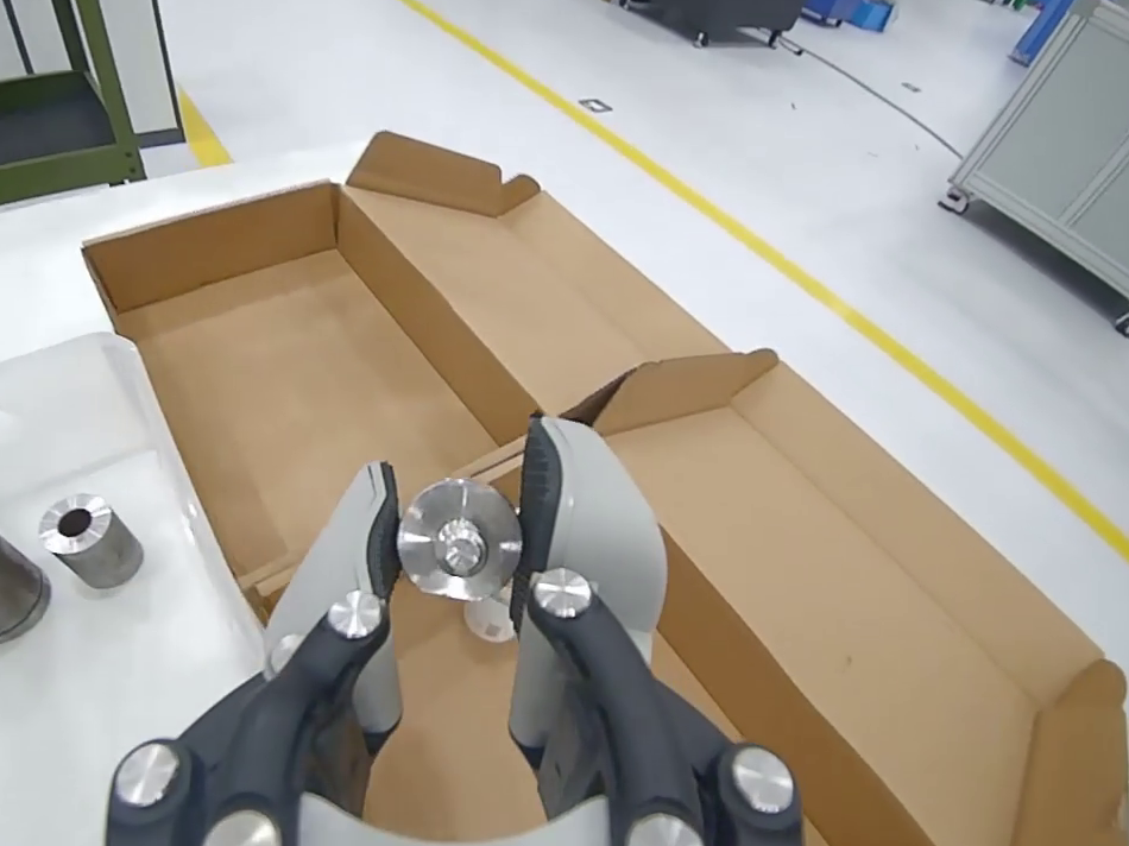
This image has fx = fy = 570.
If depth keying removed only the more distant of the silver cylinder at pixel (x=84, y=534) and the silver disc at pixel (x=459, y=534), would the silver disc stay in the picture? Yes
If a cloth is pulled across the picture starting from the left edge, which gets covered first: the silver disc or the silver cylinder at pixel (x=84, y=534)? The silver cylinder
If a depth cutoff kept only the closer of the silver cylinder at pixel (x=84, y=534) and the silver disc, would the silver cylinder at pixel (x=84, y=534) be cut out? Yes
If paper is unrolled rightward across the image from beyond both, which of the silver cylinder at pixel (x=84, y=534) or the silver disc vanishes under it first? The silver cylinder
